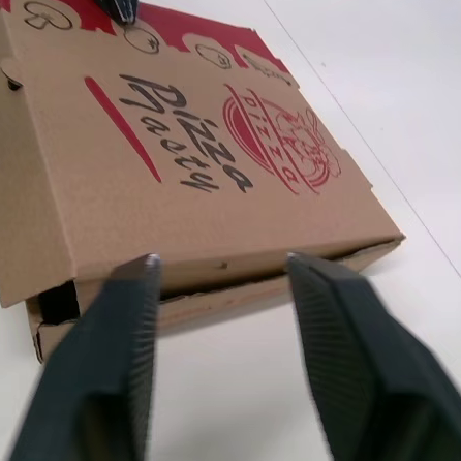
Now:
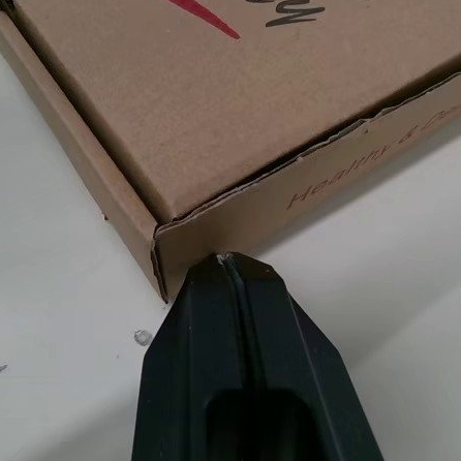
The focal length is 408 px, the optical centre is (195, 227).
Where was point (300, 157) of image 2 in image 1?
[174, 300]
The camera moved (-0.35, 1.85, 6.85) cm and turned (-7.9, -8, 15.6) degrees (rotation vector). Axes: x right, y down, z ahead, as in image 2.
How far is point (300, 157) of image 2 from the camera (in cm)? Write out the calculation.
In image 1: (174, 300)
Lens distortion: small
Corrected for the turn = (174, 300) rotated by (7.9, 8, -15.6) degrees = (243, 239)
Parallax in y = 239 - 157 = 82 px
Pixels from centre = 239 - 227 = 12 px
Depth = (focal length * move down - pixels from centre * move ahead) / parallax = (408 * 1.85 - 12 * 6.85) / 82 = (754.8 - 82.2) / 82 = 672.6 / 82 = 8.2 cm
